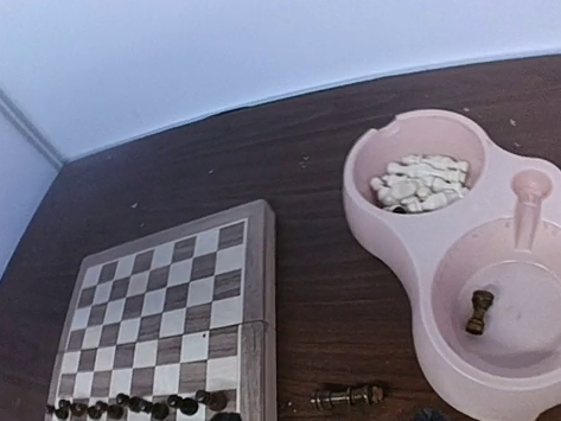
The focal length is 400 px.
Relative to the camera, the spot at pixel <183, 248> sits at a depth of 17.2 inches.
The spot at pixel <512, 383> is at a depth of 7.7 inches.
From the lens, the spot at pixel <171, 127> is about 27.5 inches away.
